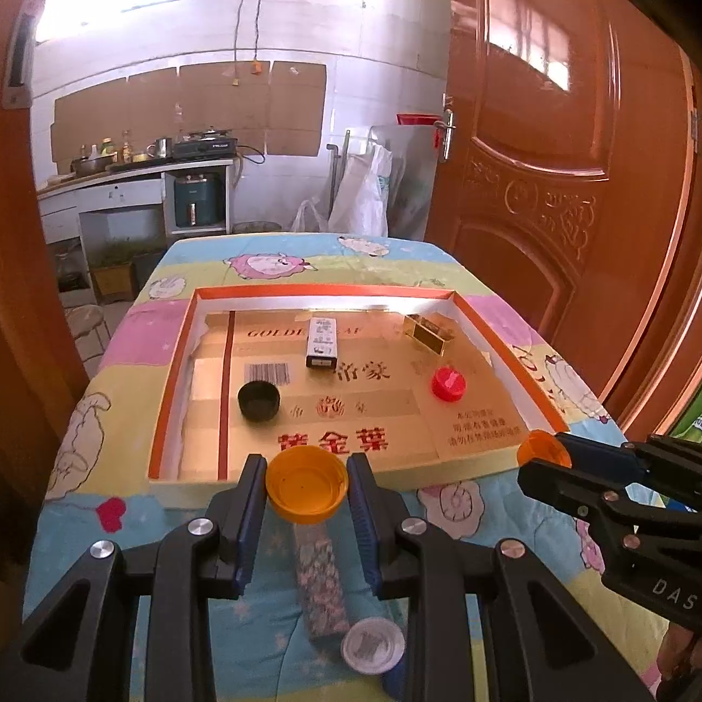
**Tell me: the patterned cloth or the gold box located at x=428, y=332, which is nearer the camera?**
patterned cloth

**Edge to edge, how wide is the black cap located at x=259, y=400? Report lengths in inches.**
1.2

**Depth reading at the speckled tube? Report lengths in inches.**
5.4

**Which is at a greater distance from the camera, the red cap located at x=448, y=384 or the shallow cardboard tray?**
shallow cardboard tray

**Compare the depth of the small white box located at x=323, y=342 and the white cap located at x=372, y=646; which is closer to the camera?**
white cap

